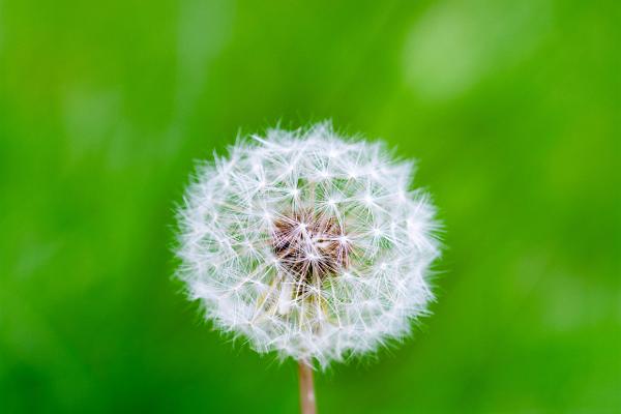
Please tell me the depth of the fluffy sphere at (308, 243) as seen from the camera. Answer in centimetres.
15.3 centimetres

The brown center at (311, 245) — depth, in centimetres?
15.3 centimetres

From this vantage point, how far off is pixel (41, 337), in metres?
0.212 metres

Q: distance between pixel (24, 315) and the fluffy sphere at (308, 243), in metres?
0.091 metres

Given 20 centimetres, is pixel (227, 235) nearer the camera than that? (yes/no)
yes

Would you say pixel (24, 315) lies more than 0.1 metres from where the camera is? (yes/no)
yes

